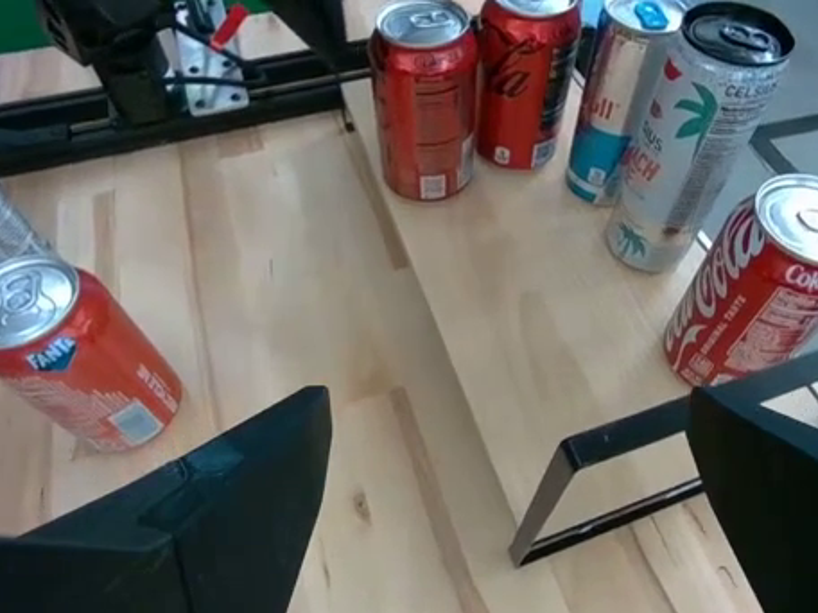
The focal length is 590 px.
Question: Tap the blue Red Bull can at pixel x=626, y=29 on its left side, camera view. Does the blue Red Bull can at pixel x=626, y=29 end up closer or farther, relative to the red cola can at pixel x=424, y=43?
Answer: farther

Question: If the red cola can at pixel x=424, y=43 were pushed straight toward the blue Red Bull can at pixel x=626, y=29, which way would it move from the camera's view, left or right?
Answer: right

